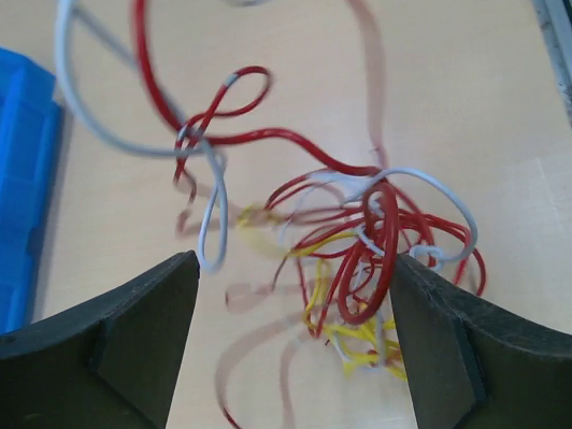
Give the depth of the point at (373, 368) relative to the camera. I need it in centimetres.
25 centimetres
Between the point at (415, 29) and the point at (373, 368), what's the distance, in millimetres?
240 millimetres
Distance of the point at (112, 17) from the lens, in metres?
0.43 metres
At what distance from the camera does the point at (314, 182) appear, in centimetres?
30 centimetres
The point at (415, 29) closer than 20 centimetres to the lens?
no
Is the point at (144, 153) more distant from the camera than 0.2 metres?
yes
